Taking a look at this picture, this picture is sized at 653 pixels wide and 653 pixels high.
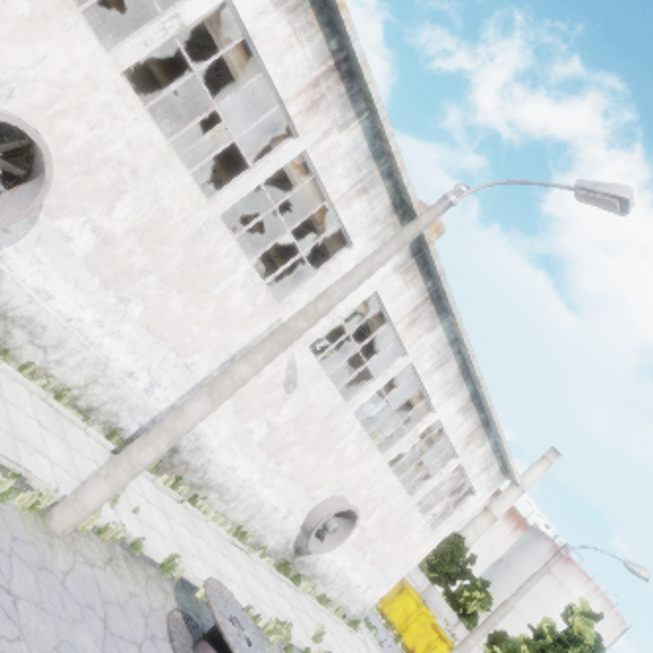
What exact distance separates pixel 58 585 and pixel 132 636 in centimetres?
181

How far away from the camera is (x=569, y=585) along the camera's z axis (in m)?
76.6

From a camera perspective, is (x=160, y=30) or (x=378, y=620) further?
(x=378, y=620)

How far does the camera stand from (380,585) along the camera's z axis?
3060 cm

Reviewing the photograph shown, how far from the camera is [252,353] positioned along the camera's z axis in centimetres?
1082

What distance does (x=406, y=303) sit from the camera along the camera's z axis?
20.0 metres

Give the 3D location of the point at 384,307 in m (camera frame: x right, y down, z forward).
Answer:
(1.69, -0.72, 19.56)

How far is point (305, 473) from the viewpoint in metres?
22.2

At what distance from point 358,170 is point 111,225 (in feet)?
21.0

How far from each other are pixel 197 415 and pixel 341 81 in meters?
8.13

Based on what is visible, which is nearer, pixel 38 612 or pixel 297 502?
pixel 38 612

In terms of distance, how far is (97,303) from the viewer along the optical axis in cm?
1366

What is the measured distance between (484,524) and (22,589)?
260 feet

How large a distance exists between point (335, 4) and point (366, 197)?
538 cm

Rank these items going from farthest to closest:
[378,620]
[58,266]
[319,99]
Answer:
1. [378,620]
2. [319,99]
3. [58,266]

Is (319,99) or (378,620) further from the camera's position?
(378,620)

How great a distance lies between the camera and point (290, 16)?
1215 centimetres

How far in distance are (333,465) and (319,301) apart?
12.9m

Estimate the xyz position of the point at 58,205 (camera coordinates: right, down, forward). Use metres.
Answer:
(-5.31, -2.40, 11.79)

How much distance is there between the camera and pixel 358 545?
27.3 m

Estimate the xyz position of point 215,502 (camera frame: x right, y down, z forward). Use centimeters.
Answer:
(-349, 516, 2026)

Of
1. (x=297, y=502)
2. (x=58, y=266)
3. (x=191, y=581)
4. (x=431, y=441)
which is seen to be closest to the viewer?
(x=58, y=266)

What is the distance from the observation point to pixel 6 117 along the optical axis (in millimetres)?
9697
